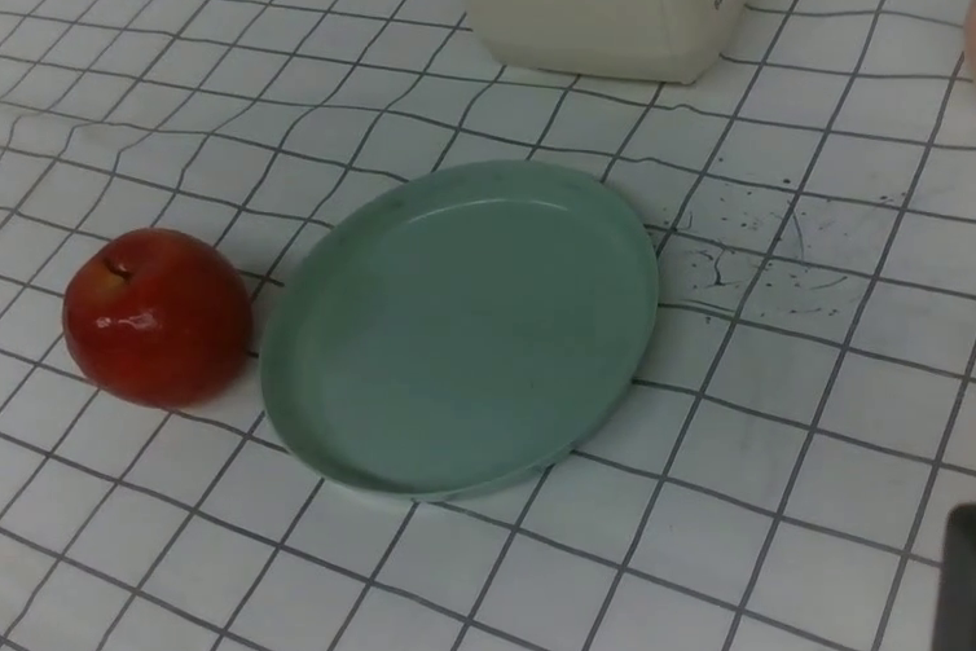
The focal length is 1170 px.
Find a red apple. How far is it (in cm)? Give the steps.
Position in the image: (155, 306)
Edge pixels: (65, 295), (250, 339)
Size in the image = sqrt((250 - 65)^2 + (339 - 295)^2) = 190 px
True size ≈ 8.2 cm
Distance = focal length * true size / size in the image = 1170 * 8.2 / 190 = 50.5 cm
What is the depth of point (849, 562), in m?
0.426
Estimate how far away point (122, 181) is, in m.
0.681
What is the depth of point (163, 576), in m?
0.501
